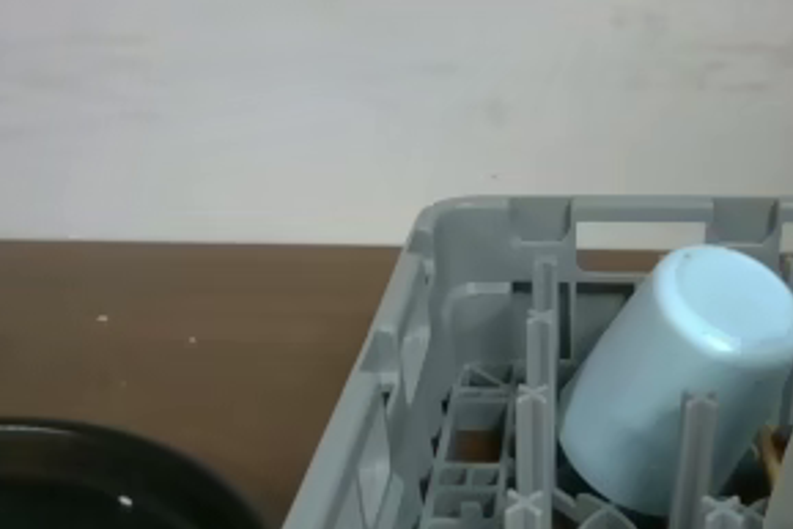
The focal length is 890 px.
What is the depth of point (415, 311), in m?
0.351
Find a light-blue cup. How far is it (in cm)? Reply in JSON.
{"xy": [706, 335], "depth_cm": 29.5}
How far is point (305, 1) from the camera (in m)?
0.570
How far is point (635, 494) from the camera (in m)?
0.342
